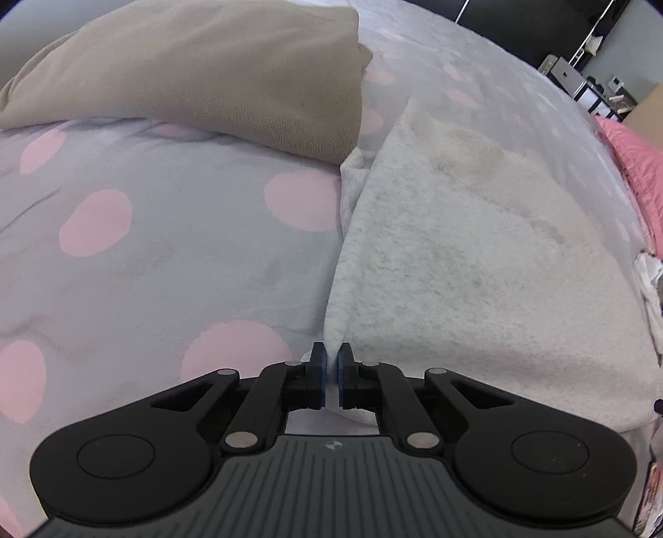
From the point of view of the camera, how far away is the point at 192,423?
0.061 metres

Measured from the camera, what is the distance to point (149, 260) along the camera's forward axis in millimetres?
199

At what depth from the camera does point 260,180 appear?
251 millimetres

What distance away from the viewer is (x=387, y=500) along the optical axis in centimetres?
4.4

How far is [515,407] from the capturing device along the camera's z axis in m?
0.065

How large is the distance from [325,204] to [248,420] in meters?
0.214

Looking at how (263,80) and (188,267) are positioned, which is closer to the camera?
(188,267)

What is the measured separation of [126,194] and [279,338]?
18.1cm

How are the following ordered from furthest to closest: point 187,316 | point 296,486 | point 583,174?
point 583,174, point 187,316, point 296,486

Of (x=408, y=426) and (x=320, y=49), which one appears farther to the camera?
(x=320, y=49)

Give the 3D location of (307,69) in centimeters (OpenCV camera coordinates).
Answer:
(-2.4, -19.9, 24.9)

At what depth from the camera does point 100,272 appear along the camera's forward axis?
18.5 centimetres

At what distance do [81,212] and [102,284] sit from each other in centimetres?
8.0

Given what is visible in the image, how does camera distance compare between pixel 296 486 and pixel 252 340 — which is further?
pixel 252 340

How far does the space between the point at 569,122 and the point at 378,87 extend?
838 mm

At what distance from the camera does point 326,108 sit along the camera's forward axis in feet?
0.831

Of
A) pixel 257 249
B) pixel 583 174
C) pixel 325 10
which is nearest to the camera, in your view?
pixel 257 249

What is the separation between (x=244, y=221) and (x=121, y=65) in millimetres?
239

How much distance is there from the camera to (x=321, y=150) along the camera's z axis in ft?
0.861

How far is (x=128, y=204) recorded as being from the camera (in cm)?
21.2

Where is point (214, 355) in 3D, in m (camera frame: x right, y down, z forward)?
(-0.076, 0.052, 0.185)

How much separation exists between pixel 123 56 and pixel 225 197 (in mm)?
226

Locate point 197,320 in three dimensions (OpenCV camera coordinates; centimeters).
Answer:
(-9.0, 3.0, 19.2)
